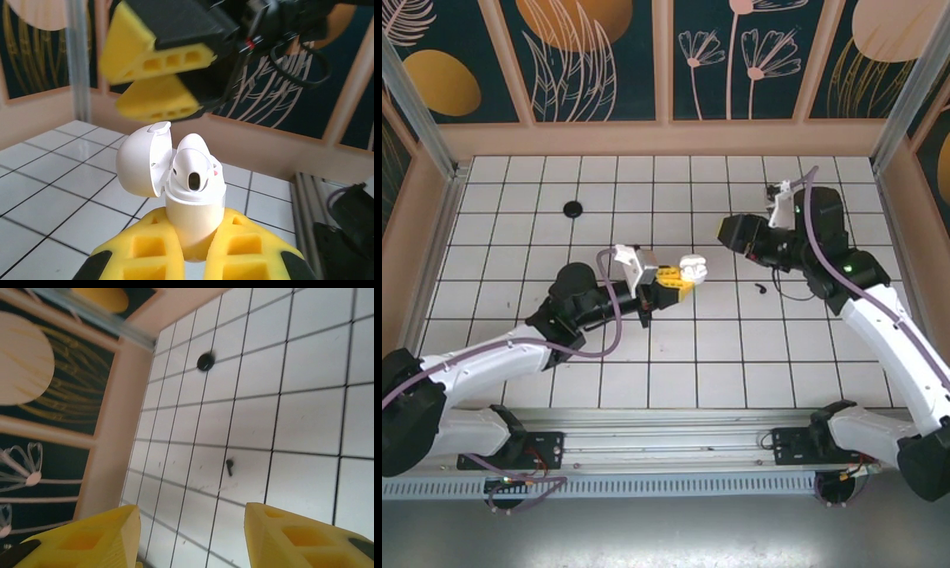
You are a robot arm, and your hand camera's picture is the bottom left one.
What gripper opening do I need for the tiles at (304, 434) (inches)? Answer: 3.7
What's the 3D distance the tiles at (304, 434) to the tiny black earbud at (229, 465) (inches)? Answer: 5.6
